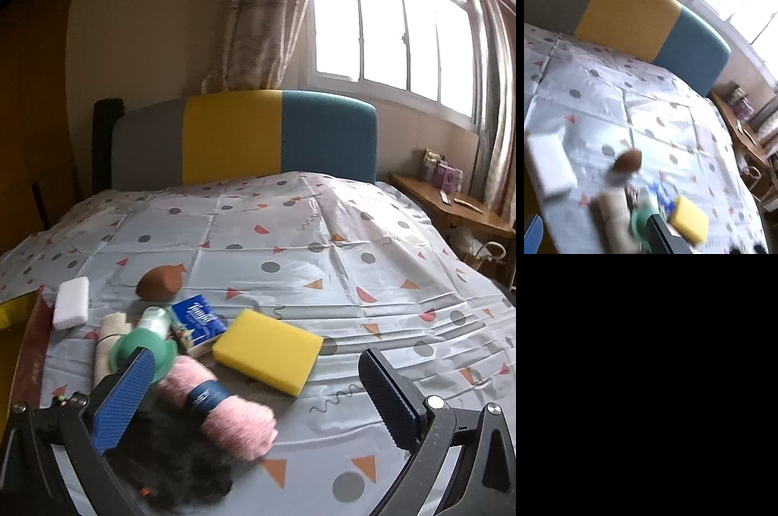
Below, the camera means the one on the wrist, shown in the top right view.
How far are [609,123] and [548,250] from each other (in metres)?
0.321

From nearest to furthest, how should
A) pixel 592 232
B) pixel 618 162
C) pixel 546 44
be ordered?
pixel 592 232 < pixel 618 162 < pixel 546 44

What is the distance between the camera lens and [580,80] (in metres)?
0.500

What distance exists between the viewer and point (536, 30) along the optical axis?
1.879ft

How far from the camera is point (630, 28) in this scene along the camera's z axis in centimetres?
82.9

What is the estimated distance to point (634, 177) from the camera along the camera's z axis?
391 mm

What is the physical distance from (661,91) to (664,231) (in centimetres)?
66.9

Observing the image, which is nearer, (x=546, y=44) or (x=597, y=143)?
(x=597, y=143)

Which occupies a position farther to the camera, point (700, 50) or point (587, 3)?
point (700, 50)

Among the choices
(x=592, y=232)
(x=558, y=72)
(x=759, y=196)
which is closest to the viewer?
(x=592, y=232)

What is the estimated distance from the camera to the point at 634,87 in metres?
0.673

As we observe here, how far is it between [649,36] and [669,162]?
0.629 metres

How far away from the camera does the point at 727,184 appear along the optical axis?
2.054ft

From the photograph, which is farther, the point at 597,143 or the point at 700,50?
the point at 700,50

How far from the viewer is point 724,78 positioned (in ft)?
4.650

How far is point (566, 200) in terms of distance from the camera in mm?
263

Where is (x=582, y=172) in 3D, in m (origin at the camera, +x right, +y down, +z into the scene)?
(-0.115, 0.076, 0.315)

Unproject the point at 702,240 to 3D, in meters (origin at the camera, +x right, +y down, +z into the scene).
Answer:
(0.122, 0.226, 0.365)

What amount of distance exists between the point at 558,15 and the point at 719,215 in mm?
957

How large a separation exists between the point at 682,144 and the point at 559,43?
1.685 feet

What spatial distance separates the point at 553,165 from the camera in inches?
10.30

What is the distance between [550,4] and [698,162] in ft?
2.792

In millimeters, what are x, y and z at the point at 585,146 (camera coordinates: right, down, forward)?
(-124, 36, 358)
